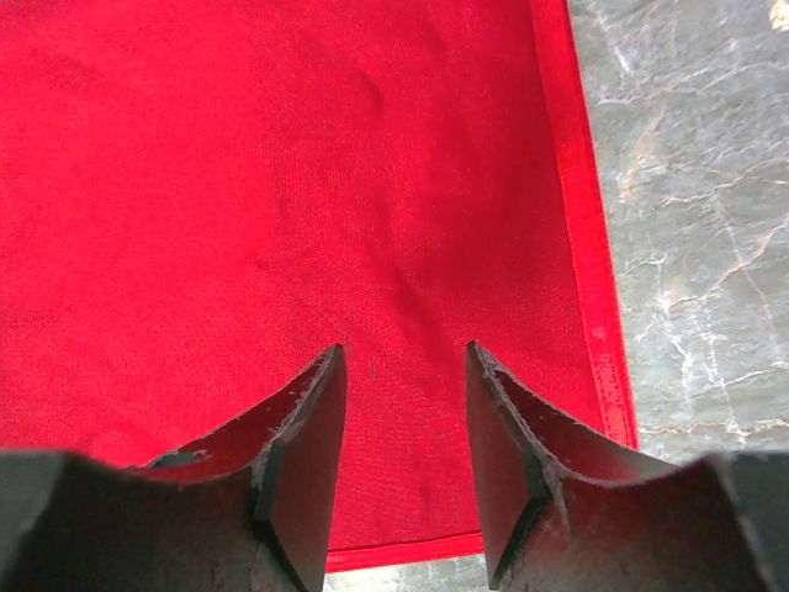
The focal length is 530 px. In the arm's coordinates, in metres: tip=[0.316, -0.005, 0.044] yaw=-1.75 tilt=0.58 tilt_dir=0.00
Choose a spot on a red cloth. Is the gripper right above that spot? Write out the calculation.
Red cloth: at (218, 184)
Spot straight below the gripper: (417, 314)
Error right in the picture ≈ -0.066 m
Error up in the picture ≈ 0.044 m
Picture right, in the arm's axes = (cos(yaw), sin(yaw)) = (cos(-1.75), sin(-1.75)) = (-0.178, -0.984)
Picture up, in the arm's axes = (-sin(yaw), cos(yaw)) = (0.984, -0.178)
Move = error right × picture right + error up × picture up = -0.066 × (-0.178, -0.984) + 0.044 × (0.984, -0.178) = (0.055, 0.057) m
Goal = tip + move = (0.316, -0.005) + (0.055, 0.057) = (0.371, 0.052) m
Distance to move = √(0.055² + 0.057²) = 0.079 m
Lined up (within 0.02 m)? 0.079 ≥ 0.02, so no
